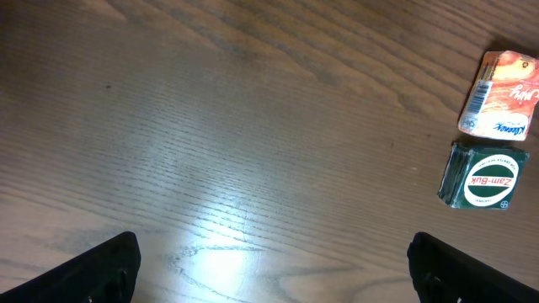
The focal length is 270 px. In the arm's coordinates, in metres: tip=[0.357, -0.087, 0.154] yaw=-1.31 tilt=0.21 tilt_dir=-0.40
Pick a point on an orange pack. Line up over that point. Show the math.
Orange pack: pixel (497, 114)
Where the gripper would land: (247, 137)
Offset right in the image ≈ 0.220 m
Offset up in the image ≈ 0.024 m
Image right, in the arm's axes = (cos(yaw), sin(yaw)) = (cos(-1.31), sin(-1.31)) = (0.258, -0.966)
Image up, in the arm's axes = (-sin(yaw), cos(yaw)) = (0.966, 0.258)
Move = offset right × image right + offset up × image up = 0.220 × (0.258, -0.966) + 0.024 × (0.966, 0.258) = (0.080, -0.206) m
Target = tip + move = (0.357, -0.087) + (0.080, -0.206) = (0.437, -0.293) m
Distance to move = √(0.080² + (-0.206)²) = 0.221 m
Lined up to begin with (within 0.02 m)? 0.221 ≥ 0.02, so no
